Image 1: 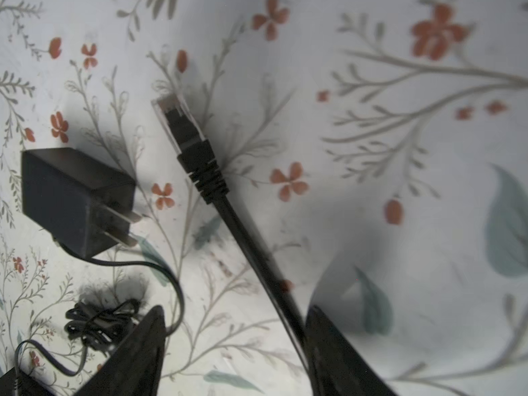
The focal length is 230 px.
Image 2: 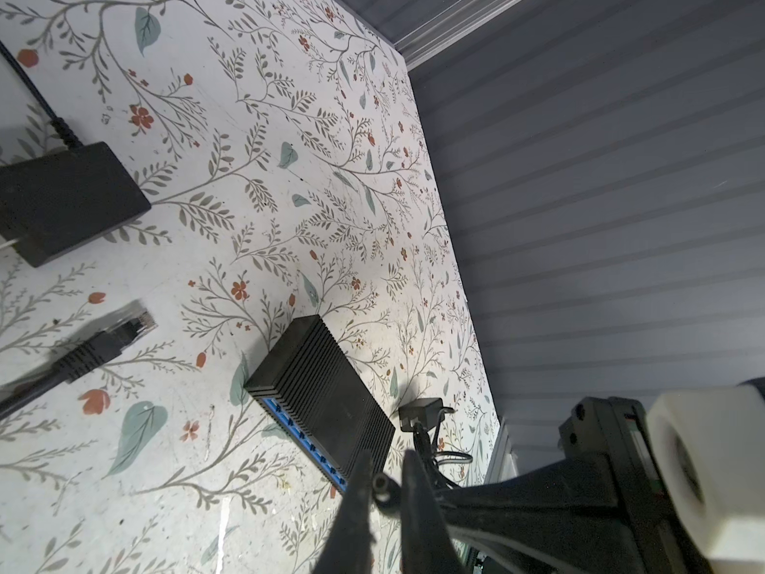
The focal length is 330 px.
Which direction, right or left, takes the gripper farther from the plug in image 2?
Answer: right
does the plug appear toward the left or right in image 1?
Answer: left
